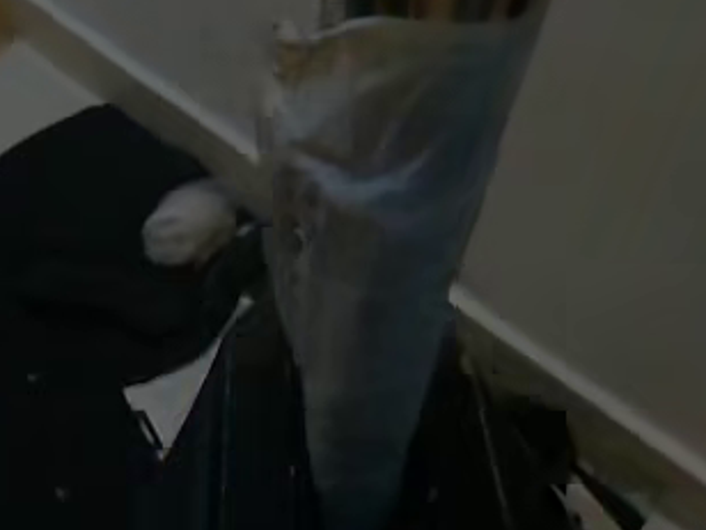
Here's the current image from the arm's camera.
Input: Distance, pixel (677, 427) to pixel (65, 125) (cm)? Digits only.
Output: 68
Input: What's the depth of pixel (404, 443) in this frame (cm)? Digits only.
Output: 7
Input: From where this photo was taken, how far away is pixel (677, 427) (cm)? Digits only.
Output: 74
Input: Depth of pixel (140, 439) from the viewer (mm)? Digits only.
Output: 770
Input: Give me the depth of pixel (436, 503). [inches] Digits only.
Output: 3
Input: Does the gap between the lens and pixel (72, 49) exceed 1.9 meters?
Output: No
